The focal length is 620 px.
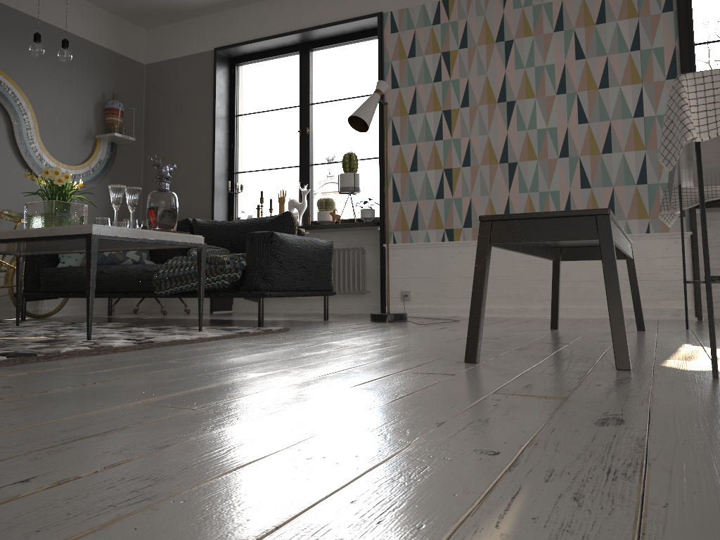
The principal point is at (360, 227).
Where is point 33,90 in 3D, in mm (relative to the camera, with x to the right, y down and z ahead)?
(-2846, -1195, 5421)

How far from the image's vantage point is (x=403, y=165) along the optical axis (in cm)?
523

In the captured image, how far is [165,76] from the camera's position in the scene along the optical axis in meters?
6.49

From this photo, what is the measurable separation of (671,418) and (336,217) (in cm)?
454

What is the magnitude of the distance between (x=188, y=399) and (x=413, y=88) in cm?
430

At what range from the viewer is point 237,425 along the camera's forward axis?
1.05m

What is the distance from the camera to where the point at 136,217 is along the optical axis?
643 cm

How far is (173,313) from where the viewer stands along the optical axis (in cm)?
589

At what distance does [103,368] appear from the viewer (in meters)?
1.84

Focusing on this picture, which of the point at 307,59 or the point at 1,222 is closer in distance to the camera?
the point at 1,222

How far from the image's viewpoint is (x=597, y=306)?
176 inches

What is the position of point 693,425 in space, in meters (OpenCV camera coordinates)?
(0.55, 0.33, 1.02)

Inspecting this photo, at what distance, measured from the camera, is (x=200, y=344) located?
2608 mm

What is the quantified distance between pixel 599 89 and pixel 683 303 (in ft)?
5.37

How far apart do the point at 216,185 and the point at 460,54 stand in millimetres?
2632

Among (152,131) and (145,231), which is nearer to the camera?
(145,231)

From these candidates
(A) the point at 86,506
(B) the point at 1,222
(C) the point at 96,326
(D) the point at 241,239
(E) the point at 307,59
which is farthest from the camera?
(E) the point at 307,59

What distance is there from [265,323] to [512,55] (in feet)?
9.23

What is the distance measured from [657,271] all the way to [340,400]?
3.70 m

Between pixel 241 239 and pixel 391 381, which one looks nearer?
pixel 391 381

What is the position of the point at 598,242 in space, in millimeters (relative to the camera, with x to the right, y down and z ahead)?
(1149, 75, 3002)

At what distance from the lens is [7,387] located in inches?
58.8

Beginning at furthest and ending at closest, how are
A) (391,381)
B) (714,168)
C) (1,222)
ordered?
(1,222) → (714,168) → (391,381)
